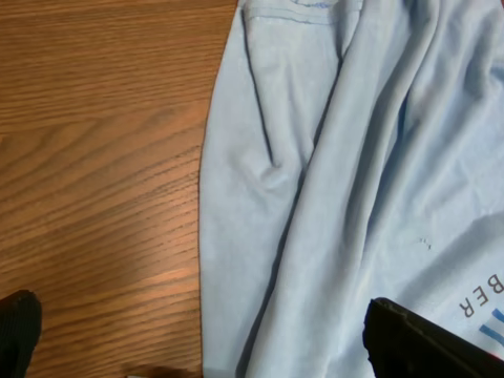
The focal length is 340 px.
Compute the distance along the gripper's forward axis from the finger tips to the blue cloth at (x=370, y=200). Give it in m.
0.168 m
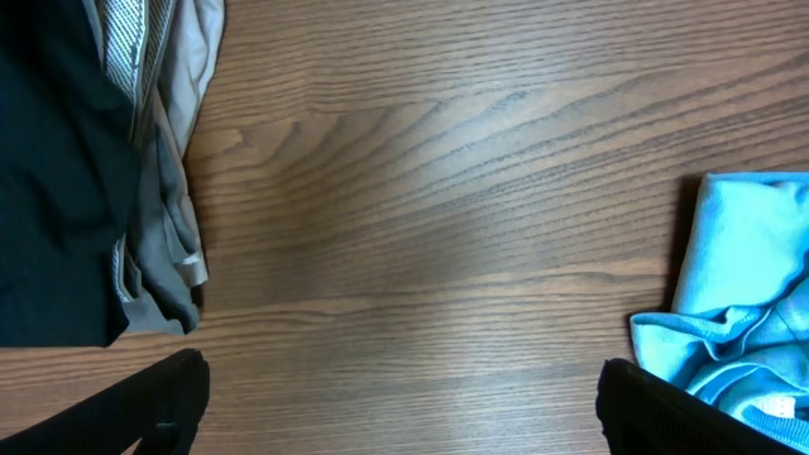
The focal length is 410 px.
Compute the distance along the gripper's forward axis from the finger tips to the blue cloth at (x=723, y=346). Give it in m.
0.128 m
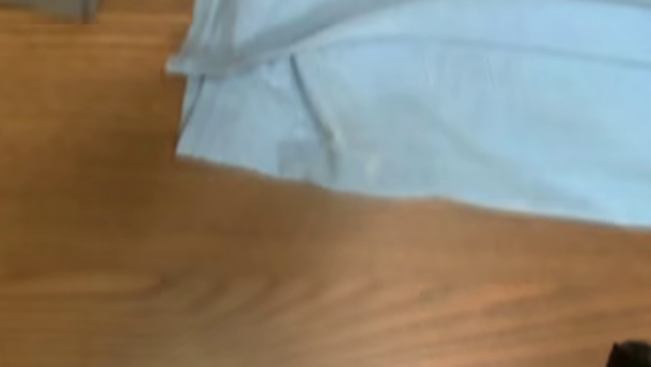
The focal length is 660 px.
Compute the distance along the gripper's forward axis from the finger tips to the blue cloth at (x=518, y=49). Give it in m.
0.314 m
